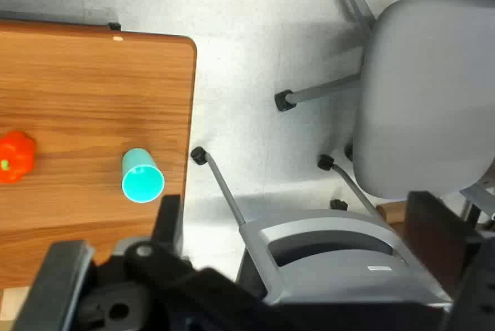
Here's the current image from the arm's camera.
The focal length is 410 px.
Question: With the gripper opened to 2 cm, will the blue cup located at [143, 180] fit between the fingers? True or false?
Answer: False

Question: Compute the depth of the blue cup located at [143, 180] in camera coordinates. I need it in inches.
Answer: 18.4 in from the camera.

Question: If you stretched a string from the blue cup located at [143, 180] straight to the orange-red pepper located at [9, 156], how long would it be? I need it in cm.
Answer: roughly 14.0 cm

